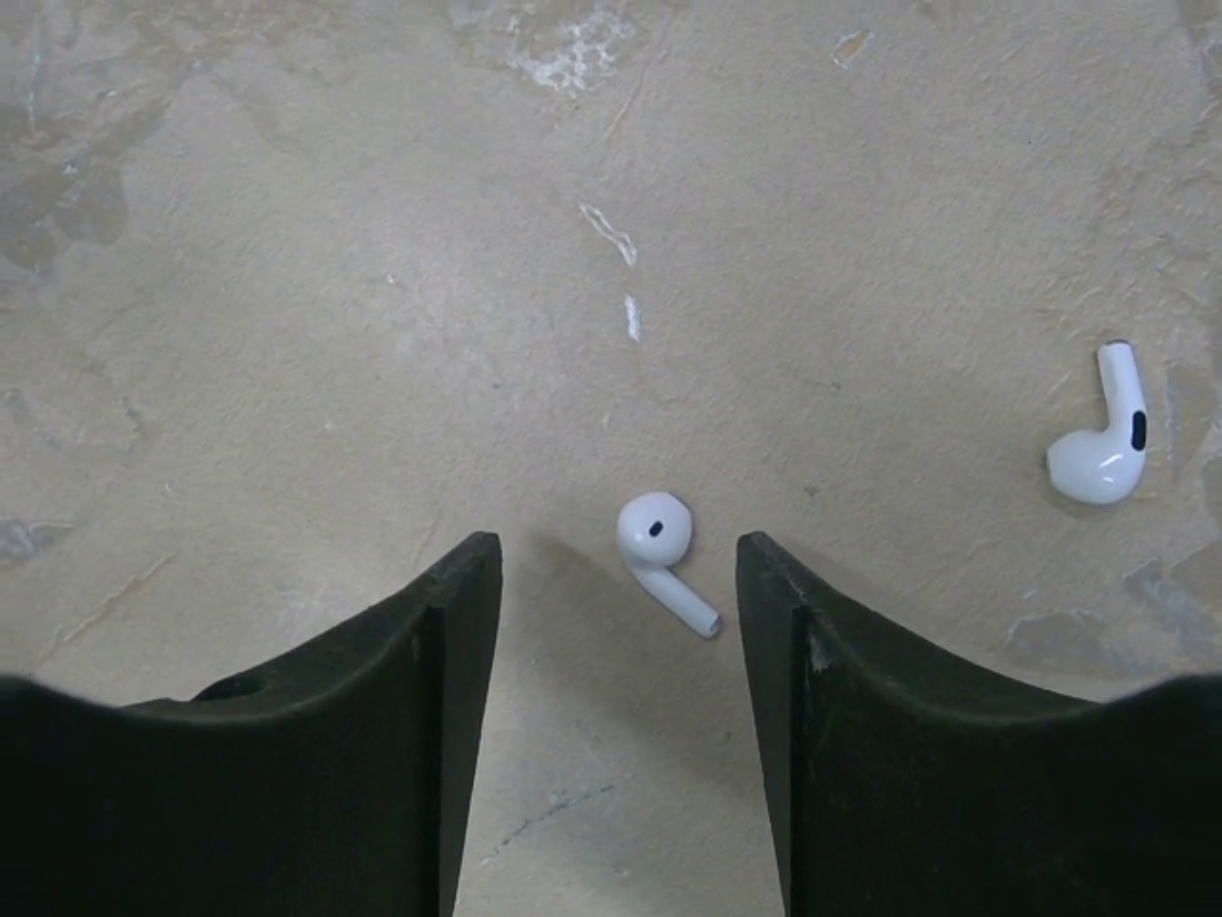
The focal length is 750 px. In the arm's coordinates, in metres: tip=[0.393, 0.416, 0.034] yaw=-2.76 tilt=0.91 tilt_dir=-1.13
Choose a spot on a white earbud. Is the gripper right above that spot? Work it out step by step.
White earbud: at (655, 524)
Going straight down, the gripper lands at: (620, 545)
Error right in the picture ≈ 0.007 m
Error up in the picture ≈ 0.005 m
Picture right, in the arm's axes = (cos(yaw), sin(yaw)) = (cos(-2.76), sin(-2.76)) = (-0.928, -0.372)
Picture up, in the arm's axes = (-sin(yaw), cos(yaw)) = (0.372, -0.928)
Move = error right * picture right + error up * picture up = 0.007 * (-0.928, -0.372) + 0.005 * (0.372, -0.928) = (-0.005, -0.007) m
Goal = tip + move = (0.393, 0.416) + (-0.005, -0.007) = (0.388, 0.409) m
Length of the move = sqrt((-0.005)^2 + (-0.007)^2) = 0.009 m
Lined up (within 0.02 m)? 0.009 < 0.02, so yes
